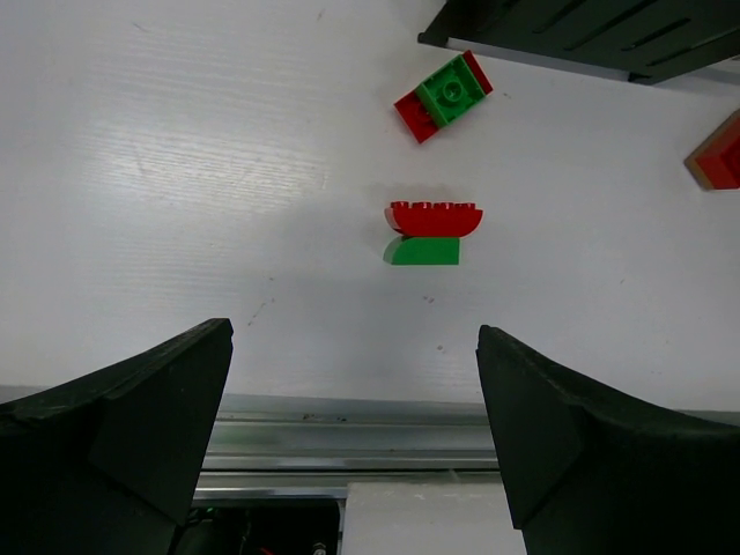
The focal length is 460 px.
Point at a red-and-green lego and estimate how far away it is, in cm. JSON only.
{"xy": [458, 86], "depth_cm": 28.8}
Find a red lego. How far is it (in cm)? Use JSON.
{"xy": [412, 219], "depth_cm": 30.4}
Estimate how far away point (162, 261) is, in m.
0.313
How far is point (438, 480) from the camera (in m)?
0.372
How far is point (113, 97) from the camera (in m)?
0.292
